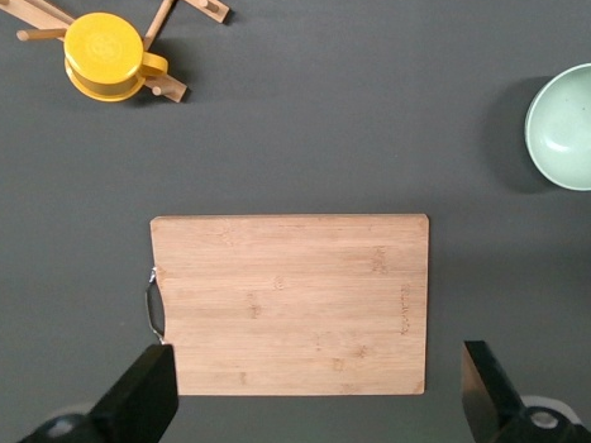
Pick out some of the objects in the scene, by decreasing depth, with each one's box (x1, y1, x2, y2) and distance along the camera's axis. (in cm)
- wooden cutting board: [151, 215, 429, 395], 60.3 cm
- yellow mug: [63, 13, 168, 101], 45.1 cm

